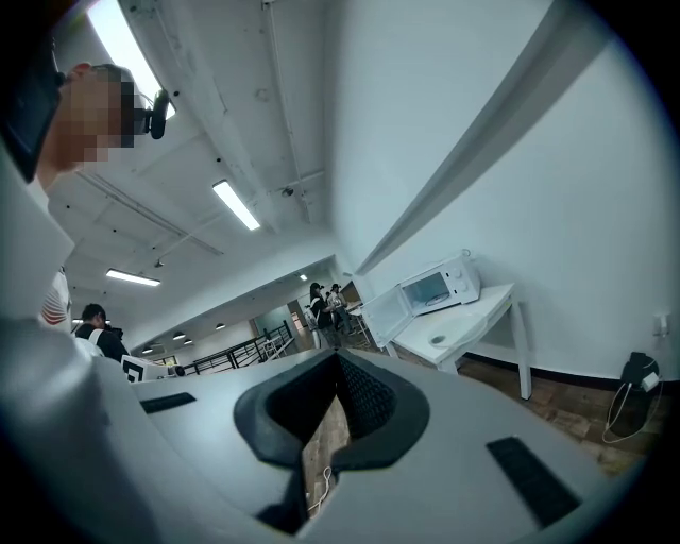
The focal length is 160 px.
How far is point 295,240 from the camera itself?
12.536 ft

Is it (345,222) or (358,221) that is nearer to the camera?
(358,221)

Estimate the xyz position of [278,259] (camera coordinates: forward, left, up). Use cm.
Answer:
(368.8, 149.2, 26.4)

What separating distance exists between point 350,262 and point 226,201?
2.67 metres

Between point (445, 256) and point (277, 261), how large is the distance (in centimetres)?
344.9

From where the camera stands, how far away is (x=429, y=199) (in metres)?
1.04

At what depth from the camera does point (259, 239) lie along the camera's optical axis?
147.42 inches

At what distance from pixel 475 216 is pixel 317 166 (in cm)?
236.0

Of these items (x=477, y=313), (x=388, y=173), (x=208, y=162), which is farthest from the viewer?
(x=208, y=162)

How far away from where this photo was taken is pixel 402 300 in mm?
1014

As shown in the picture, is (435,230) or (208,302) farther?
(208,302)

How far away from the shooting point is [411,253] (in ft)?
5.18

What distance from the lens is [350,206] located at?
2.16 metres

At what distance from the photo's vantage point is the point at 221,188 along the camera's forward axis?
154.2 cm

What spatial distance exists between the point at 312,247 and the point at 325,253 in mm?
350

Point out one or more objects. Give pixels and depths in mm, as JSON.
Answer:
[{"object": "microwave", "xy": [435, 288], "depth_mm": 1110}]

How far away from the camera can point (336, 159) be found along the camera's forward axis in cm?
183.5

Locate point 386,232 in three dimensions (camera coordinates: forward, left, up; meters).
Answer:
(1.578, -0.456, 0.394)
